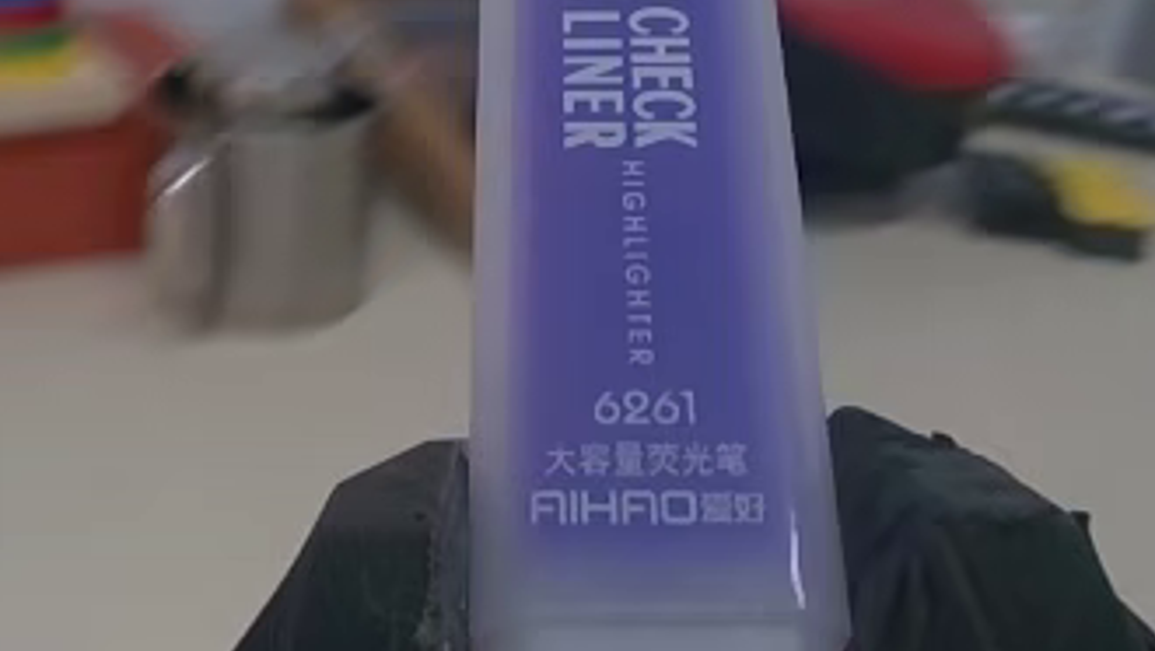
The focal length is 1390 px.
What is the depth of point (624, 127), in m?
0.11
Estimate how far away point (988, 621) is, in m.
0.07
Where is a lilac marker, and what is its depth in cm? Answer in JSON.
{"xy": [659, 558], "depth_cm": 9.4}
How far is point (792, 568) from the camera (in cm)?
9.2
